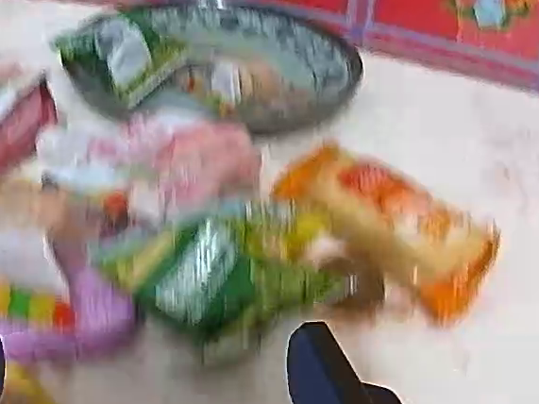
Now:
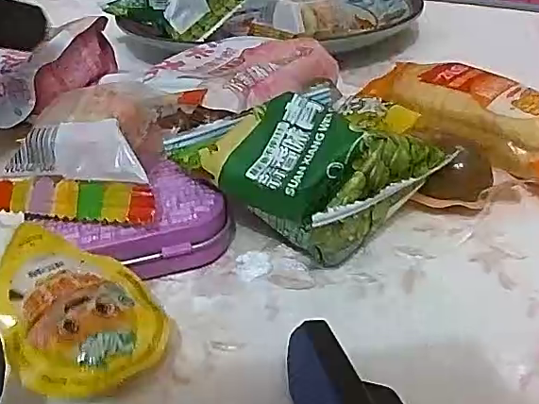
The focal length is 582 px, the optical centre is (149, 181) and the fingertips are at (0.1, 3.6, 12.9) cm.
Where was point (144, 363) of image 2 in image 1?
out of view
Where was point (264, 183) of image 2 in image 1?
[170, 309]
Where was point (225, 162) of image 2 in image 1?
[138, 280]
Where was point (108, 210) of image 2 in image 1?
[34, 316]
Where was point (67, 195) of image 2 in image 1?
[0, 297]
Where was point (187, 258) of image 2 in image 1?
[99, 355]
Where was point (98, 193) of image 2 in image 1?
[26, 299]
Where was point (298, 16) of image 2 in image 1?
[236, 81]
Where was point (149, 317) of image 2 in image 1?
out of view
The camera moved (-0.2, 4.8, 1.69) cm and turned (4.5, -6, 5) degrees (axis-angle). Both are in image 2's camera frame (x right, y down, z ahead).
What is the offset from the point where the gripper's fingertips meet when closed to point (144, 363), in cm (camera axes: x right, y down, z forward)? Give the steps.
In image 1: out of view, so can't triangulate
Depth by eye ≈ 12.4 cm
Right of the camera = (x - centre x) * depth / focal length = (144 - 149) * 12.4 / 582 = -0.1 cm
Down from the camera = (y - centre y) * depth / focal length = (363 - 181) * 12.4 / 582 = 3.9 cm
From the fingertips = (right, down, depth) - fingertips = (-0.1, 3.9, 12.4) - (0.1, 3.6, 12.9) = (-0.2, 0.3, -0.5) cm
Between the fingers? yes
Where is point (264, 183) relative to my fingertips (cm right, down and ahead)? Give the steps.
In image 1: (170, 309)
Lens distortion: small
Without the rotation = (170, 309) rotated by (-4.5, 6, -5) degrees = (246, 354)
Shift in y = 354 - 183 = 171 px
Pixels from centre = 354 - 181 = 173 px
Depth = (focal length * move down - pixels from centre * move ahead) / shift = (582 * 4.8 - 173 * 1.69) / 171 = (2793.6 - 292.37) / 171 = 2501.23 / 171 = 14.6 cm
Right of the camera = (x - centre x) * depth / focal length = (264 - 149) * 14.6 / 582 = 2.9 cm
Down from the camera = (y - centre y) * depth / focal length = (183 - 181) * 14.6 / 582 = 0.1 cm
From the fingertips = (right, down, depth) - fingertips = (2.9, 0.1, 14.6) - (0.1, 3.6, 12.9) = (2.8, -3.5, 1.7) cm
Between the fingers? no
